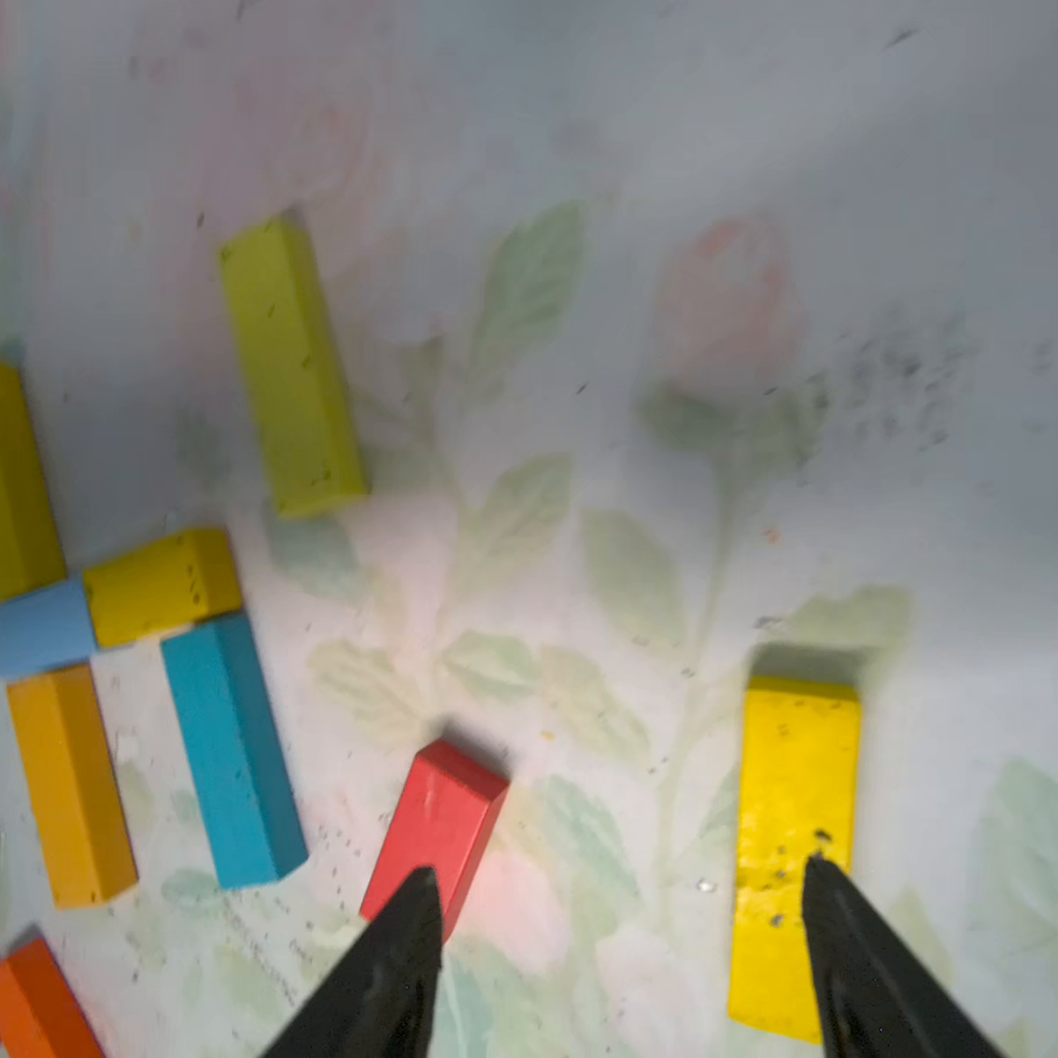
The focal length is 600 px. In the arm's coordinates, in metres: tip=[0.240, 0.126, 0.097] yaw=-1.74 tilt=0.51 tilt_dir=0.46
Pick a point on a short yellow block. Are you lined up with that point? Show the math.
Short yellow block: at (162, 586)
Going straight down, the gripper lands at: (695, 706)
Gap right in the picture ~ -0.194 m
Gap up in the picture ~ 0.027 m
Picture right, in the arm's axes = (cos(yaw), sin(yaw)) = (cos(-1.74), sin(-1.74)) = (-0.168, -0.986)
Picture up, in the arm's axes = (-sin(yaw), cos(yaw)) = (0.986, -0.168)
Move = gap right * picture right + gap up * picture up = -0.194 * (-0.168, -0.986) + 0.027 * (0.986, -0.168) = (0.059, 0.187) m
Target = tip + move = (0.240, 0.126) + (0.059, 0.187) = (0.299, 0.313) m
Length of the move = sqrt(0.059**2 + 0.187**2) = 0.196 m
Lined up (within 0.02 m)? 0.196 >= 0.02, so no
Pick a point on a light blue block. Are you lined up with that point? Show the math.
Light blue block: at (42, 629)
Going straight down, the gripper lands at: (695, 706)
Gap right in the picture ~ -0.260 m
Gap up in the picture ~ 0.008 m
Picture right, in the arm's axes = (cos(yaw), sin(yaw)) = (cos(-1.74), sin(-1.74)) = (-0.168, -0.986)
Picture up, in the arm's axes = (-sin(yaw), cos(yaw)) = (0.986, -0.168)
Move = gap right * picture right + gap up * picture up = -0.260 * (-0.168, -0.986) + 0.008 * (0.986, -0.168) = (0.052, 0.255) m
Target = tip + move = (0.240, 0.126) + (0.052, 0.255) = (0.292, 0.381) m
Length of the move = sqrt(0.052**2 + 0.255**2) = 0.260 m
Lined up (within 0.02 m)? 0.260 >= 0.02, so no
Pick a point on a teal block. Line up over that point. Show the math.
Teal block: at (227, 752)
Going straight down, the gripper lands at: (695, 706)
Gap right in the picture ~ -0.167 m
Gap up in the picture ~ -0.028 m
Picture right, in the arm's axes = (cos(yaw), sin(yaw)) = (cos(-1.74), sin(-1.74)) = (-0.168, -0.986)
Picture up, in the arm's axes = (-sin(yaw), cos(yaw)) = (0.986, -0.168)
Move = gap right * picture right + gap up * picture up = -0.167 * (-0.168, -0.986) + (-0.028) * (0.986, -0.168) = (0.000, 0.169) m
Target = tip + move = (0.240, 0.126) + (0.000, 0.169) = (0.240, 0.295) m
Length of the move = sqrt(0.000**2 + 0.169**2) = 0.169 m
Lined up already (within 0.02 m)? 0.169 >= 0.02, so no
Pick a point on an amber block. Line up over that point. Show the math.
Amber block: at (70, 782)
Going straight down, the gripper lands at: (695, 706)
Gap right in the picture ~ -0.251 m
Gap up in the picture ~ -0.050 m
Picture right, in the arm's axes = (cos(yaw), sin(yaw)) = (cos(-1.74), sin(-1.74)) = (-0.168, -0.986)
Picture up, in the arm's axes = (-sin(yaw), cos(yaw)) = (0.986, -0.168)
Move = gap right * picture right + gap up * picture up = -0.251 * (-0.168, -0.986) + (-0.050) * (0.986, -0.168) = (-0.007, 0.256) m
Target = tip + move = (0.240, 0.126) + (-0.007, 0.256) = (0.233, 0.382) m
Length of the move = sqrt((-0.007)**2 + 0.256**2) = 0.256 m
Lined up already (within 0.02 m)? 0.256 >= 0.02, so no
